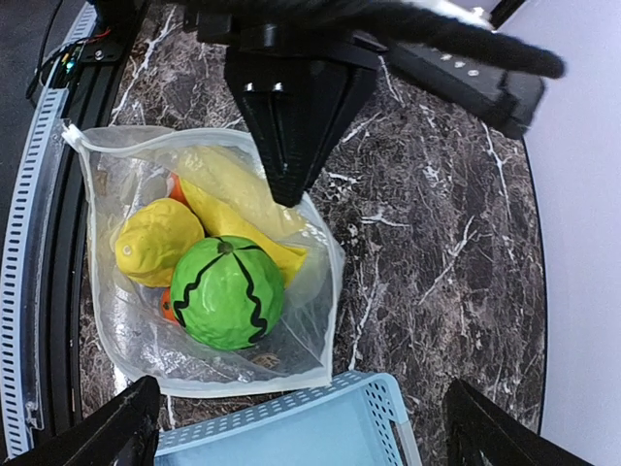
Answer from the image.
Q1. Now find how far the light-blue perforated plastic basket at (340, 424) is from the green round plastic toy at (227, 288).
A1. 27.4 centimetres

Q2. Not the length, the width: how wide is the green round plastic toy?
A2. 7.3 centimetres

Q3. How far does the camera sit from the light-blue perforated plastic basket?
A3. 35.7 centimetres

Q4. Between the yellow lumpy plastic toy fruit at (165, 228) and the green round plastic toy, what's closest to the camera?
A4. the green round plastic toy

